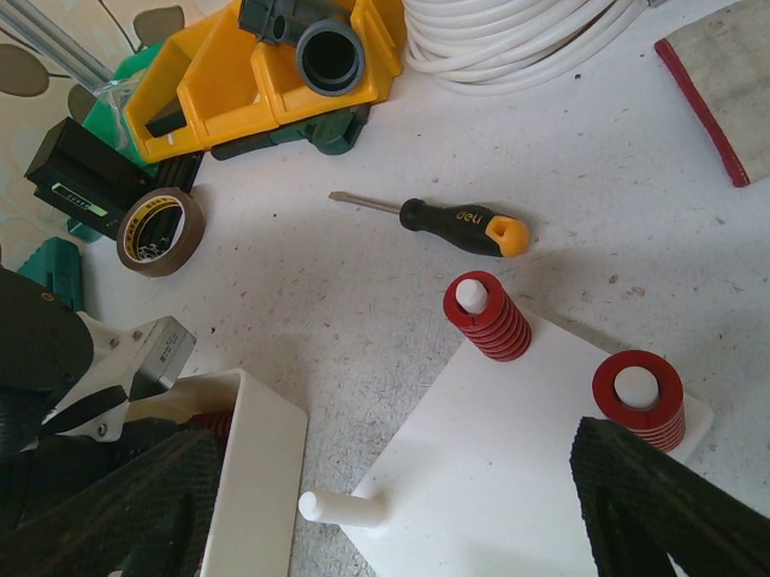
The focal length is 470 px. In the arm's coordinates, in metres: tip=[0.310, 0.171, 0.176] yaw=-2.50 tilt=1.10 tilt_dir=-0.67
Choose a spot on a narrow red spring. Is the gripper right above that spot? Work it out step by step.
Narrow red spring: at (496, 327)
Spot straight below the gripper: (550, 523)
Error right in the image ≈ -0.001 m
Error up in the image ≈ 0.081 m
Image right, in the arm's axes = (cos(yaw), sin(yaw)) = (cos(-2.50), sin(-2.50)) = (-0.801, -0.598)
Image up, in the arm's axes = (-sin(yaw), cos(yaw)) = (0.598, -0.801)
Move = error right · image right + error up · image up = -0.001 · (-0.801, -0.598) + 0.081 · (0.598, -0.801) = (0.049, -0.064) m
Goal = tip + move = (0.310, 0.171) + (0.049, -0.064) = (0.359, 0.107) m
Distance to move = √(0.049² + (-0.064)²) = 0.081 m
Lined up (within 0.02 m)? 0.081 ≥ 0.02, so no
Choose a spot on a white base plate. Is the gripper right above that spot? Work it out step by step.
White base plate: at (474, 483)
Spot straight below the gripper: (550, 523)
Error right in the image ≈ -0.034 m
Error up in the image ≈ 0.021 m
Image right, in the arm's axes = (cos(yaw), sin(yaw)) = (cos(-2.50), sin(-2.50)) = (-0.801, -0.598)
Image up, in the arm's axes = (-sin(yaw), cos(yaw)) = (0.598, -0.801)
Move = error right · image right + error up · image up = -0.034 · (-0.801, -0.598) + 0.021 · (0.598, -0.801) = (0.040, 0.004) m
Goal = tip + move = (0.310, 0.171) + (0.040, 0.004) = (0.350, 0.175) m
Distance to move = √(0.040² + 0.004²) = 0.040 m
Lined up (within 0.02 m)? 0.040 ≥ 0.02, so no
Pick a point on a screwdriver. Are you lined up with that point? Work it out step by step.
Screwdriver: at (477, 228)
Spot straight below the gripper: (550, 523)
Error right in the image ≈ -0.011 m
Error up in the image ≈ 0.164 m
Image right, in the arm's axes = (cos(yaw), sin(yaw)) = (cos(-2.50), sin(-2.50)) = (-0.801, -0.598)
Image up, in the arm's axes = (-sin(yaw), cos(yaw)) = (0.598, -0.801)
Move = error right · image right + error up · image up = -0.011 · (-0.801, -0.598) + 0.164 · (0.598, -0.801) = (0.107, -0.125) m
Goal = tip + move = (0.310, 0.171) + (0.107, -0.125) = (0.417, 0.046) m
Distance to move = √(0.107² + (-0.125)²) = 0.165 m
Lined up (within 0.02 m)? 0.165 ≥ 0.02, so no
